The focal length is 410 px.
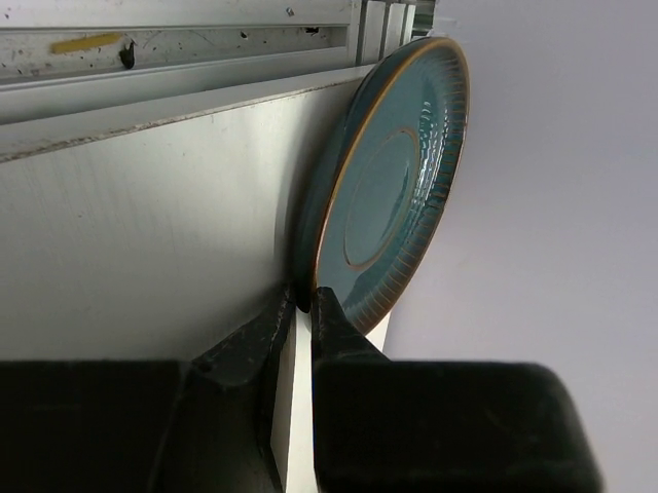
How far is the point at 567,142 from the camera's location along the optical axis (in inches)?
9.01

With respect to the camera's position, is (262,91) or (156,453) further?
(262,91)

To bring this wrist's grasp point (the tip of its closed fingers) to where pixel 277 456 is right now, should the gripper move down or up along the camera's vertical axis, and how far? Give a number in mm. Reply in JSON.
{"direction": "down", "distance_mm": 28}

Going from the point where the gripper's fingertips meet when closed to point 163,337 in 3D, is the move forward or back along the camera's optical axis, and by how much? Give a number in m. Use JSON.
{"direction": "back", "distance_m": 0.051}

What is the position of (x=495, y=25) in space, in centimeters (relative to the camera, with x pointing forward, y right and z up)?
(22.0, 9.6, 12.4)

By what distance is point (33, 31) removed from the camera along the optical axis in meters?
0.063

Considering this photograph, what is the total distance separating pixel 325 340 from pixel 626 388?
292 millimetres

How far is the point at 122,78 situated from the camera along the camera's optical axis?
0.077m

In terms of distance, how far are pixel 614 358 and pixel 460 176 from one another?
0.537 ft

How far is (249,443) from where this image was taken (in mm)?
59

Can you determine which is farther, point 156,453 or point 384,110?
point 384,110

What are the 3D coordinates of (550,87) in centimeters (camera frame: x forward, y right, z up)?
(22.1, 12.7, 9.0)

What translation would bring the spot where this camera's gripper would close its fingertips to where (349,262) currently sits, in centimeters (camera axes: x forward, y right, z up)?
(4.0, 1.8, 1.1)

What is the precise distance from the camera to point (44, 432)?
0.101ft

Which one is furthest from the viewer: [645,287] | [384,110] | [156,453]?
[645,287]

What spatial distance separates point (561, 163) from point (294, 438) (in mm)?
217

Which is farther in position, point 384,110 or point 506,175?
point 506,175

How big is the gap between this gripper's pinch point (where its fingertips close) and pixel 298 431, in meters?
0.102

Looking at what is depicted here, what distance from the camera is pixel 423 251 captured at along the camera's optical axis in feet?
0.782

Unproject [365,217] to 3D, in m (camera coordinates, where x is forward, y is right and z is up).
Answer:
(0.190, 0.021, 0.016)

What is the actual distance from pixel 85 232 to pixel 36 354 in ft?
0.075

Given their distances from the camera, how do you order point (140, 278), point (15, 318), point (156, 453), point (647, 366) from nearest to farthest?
point (156, 453) < point (15, 318) < point (140, 278) < point (647, 366)

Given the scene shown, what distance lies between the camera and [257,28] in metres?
0.107

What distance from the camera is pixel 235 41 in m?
0.102

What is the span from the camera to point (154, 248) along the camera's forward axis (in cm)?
8.6

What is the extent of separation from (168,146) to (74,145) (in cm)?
1.9

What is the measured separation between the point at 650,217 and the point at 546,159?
0.064 m
